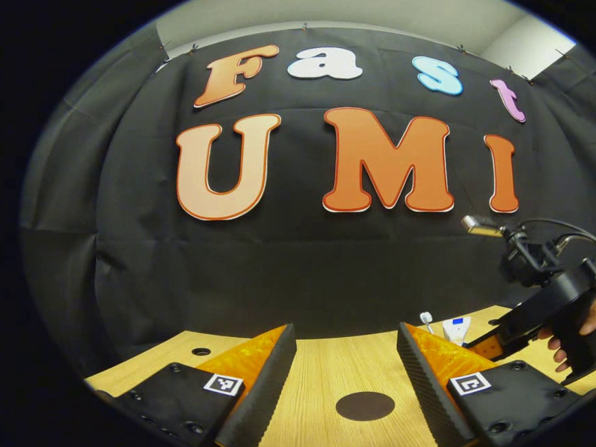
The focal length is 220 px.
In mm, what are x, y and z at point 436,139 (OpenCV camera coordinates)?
(390, -290, 507)

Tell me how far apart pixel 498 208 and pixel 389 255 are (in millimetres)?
445

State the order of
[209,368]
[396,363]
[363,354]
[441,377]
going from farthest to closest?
[363,354], [396,363], [209,368], [441,377]

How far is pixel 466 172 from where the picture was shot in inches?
19.91

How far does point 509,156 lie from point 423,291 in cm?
65.0

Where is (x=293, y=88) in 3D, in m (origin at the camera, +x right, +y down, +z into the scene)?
(-0.040, -0.454, 0.541)

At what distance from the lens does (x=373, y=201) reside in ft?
1.78

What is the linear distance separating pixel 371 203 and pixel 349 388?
0.51m

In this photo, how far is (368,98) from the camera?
0.52 metres

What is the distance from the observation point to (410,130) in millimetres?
513

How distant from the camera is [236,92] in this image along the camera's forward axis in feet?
1.83

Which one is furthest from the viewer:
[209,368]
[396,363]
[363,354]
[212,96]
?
[212,96]

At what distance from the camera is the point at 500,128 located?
0.47 metres

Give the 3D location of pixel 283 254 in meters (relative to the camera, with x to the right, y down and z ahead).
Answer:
(-0.039, 0.090, 0.572)

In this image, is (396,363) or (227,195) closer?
(396,363)

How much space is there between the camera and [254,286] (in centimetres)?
58.9

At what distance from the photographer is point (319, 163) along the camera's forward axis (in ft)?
1.78

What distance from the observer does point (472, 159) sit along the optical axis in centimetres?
50.2

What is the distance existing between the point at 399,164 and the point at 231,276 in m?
0.58

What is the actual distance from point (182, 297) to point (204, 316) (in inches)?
3.96

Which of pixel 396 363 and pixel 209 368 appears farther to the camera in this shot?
pixel 396 363

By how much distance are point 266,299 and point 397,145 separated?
2.005 feet
